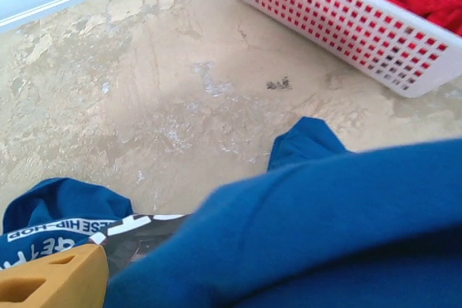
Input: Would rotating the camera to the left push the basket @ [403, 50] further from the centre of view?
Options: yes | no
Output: yes
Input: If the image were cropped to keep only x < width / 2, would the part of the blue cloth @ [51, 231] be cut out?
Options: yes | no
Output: no
